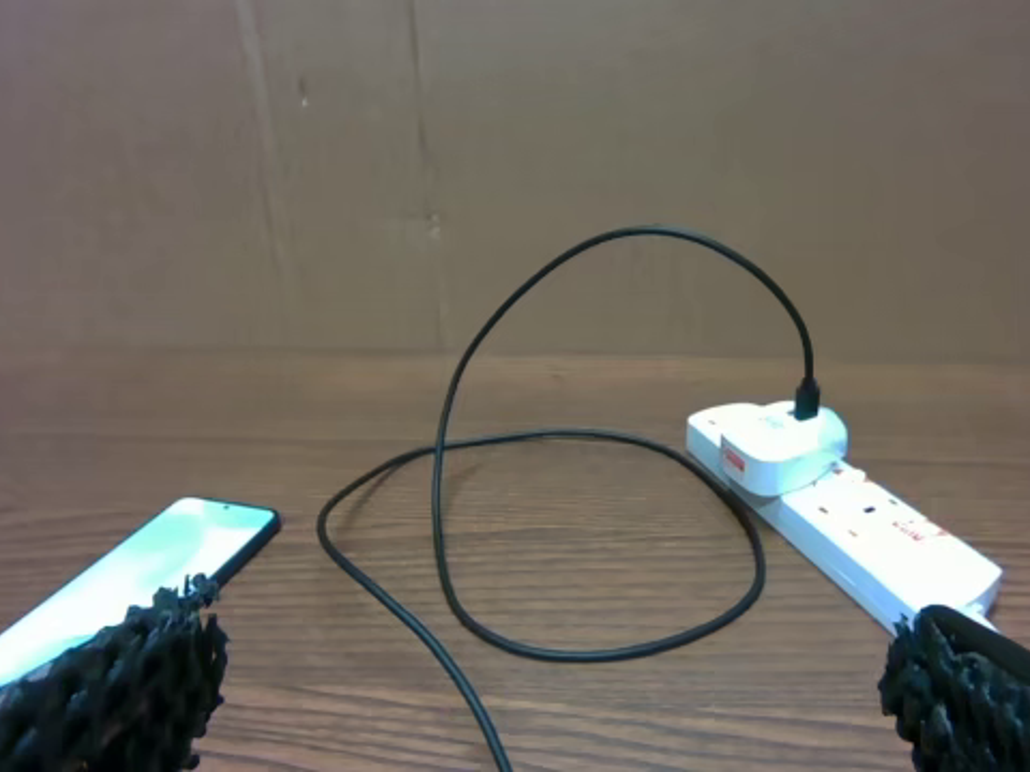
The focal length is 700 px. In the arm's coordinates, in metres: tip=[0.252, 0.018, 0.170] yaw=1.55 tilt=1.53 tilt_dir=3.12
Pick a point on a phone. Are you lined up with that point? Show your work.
Phone: at (202, 537)
Where the gripper would land if it went straight down: below the image
Gap right in the image ≈ -0.216 m
Gap up in the image ≈ 0.245 m
Image right, in the arm's axes = (cos(yaw), sin(yaw)) = (cos(1.55), sin(1.55)) = (0.021, 1.000)
Image up, in the arm's axes = (-sin(yaw), cos(yaw)) = (-1.000, 0.021)
Move = gap right · image right + gap up · image up = -0.216 · (0.021, 1.000) + 0.245 · (-1.000, 0.021) = (-0.250, -0.211) m
New position = tip + move = (0.252, 0.018) + (-0.250, -0.211) = (0.002, -0.193) m
Length of the move = √((-0.250)² + (-0.211)²) = 0.327 m
Lined up (within 0.02 m)? 0.327 ≥ 0.02, so no
